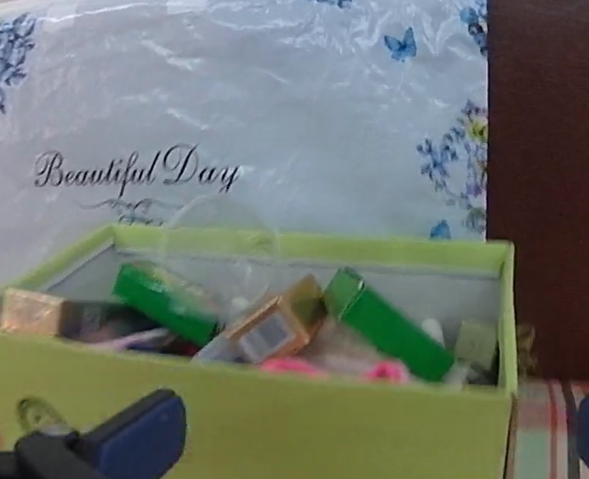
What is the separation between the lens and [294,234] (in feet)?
1.257

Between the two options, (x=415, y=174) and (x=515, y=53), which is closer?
(x=515, y=53)

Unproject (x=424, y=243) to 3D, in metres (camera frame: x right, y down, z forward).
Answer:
(0.076, 0.002, 0.357)

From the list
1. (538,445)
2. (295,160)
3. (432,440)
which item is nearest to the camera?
(432,440)

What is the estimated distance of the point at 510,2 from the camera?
0.315 m

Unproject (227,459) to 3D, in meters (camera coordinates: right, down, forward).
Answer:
(-0.031, 0.097, 0.258)

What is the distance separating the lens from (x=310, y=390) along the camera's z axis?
0.748ft

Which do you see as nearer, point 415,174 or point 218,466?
point 218,466

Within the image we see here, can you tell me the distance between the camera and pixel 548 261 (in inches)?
13.71

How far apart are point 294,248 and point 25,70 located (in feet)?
0.808

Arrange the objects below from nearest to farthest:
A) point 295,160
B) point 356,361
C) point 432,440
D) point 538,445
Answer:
point 432,440 < point 356,361 < point 538,445 < point 295,160

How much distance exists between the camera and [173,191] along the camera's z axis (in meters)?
0.409

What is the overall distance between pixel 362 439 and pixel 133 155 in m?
0.264

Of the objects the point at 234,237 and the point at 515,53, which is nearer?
the point at 515,53

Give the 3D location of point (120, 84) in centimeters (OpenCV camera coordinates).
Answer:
(-12.0, -10.5, 39.8)

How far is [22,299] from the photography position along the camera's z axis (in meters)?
0.277

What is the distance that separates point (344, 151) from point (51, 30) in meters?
0.234

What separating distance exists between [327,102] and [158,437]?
27.8 cm

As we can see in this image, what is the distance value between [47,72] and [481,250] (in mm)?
326

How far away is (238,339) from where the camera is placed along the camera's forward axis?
0.896 feet

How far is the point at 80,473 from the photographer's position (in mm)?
79

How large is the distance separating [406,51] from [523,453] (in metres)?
0.234

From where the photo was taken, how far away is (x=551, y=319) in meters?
0.358
